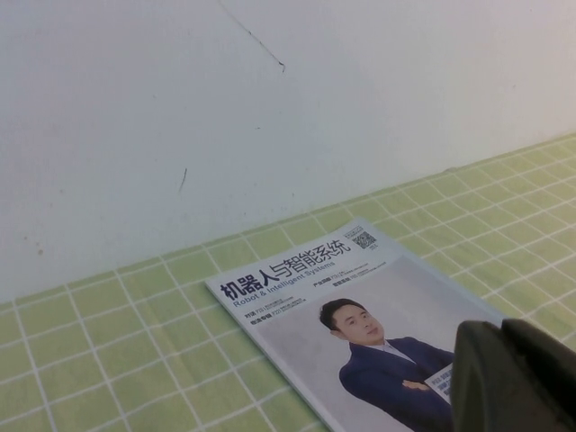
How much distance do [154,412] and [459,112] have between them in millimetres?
580

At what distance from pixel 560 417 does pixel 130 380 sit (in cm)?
45.7

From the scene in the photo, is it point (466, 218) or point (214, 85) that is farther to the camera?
point (466, 218)

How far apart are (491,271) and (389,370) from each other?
0.709 ft

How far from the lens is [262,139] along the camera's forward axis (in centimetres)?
61.9

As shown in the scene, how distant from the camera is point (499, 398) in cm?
8.0

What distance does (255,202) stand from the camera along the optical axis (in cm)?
66.6

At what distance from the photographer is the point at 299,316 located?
561mm

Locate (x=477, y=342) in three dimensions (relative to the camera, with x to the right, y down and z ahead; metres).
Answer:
(0.035, 0.022, 0.099)

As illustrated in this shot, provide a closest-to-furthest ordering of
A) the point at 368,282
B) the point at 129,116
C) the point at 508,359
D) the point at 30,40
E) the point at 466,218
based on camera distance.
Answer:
1. the point at 508,359
2. the point at 30,40
3. the point at 129,116
4. the point at 368,282
5. the point at 466,218

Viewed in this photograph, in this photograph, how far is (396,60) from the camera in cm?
66.2

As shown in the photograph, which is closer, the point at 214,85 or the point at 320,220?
the point at 214,85

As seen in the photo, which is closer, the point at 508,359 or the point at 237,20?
the point at 508,359

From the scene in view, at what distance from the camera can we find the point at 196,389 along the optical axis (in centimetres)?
47.8

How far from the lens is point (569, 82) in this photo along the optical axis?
895 mm

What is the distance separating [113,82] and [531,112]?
0.676m

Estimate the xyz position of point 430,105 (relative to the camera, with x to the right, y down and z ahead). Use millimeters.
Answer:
(198, -160, 742)

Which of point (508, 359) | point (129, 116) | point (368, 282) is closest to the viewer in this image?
point (508, 359)

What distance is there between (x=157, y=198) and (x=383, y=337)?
27.8 cm

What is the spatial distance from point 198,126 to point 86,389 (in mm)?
273

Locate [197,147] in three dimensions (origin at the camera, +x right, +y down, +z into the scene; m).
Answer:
(-0.093, -0.081, 0.578)

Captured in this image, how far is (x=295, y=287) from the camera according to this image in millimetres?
599

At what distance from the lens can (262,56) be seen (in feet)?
1.842
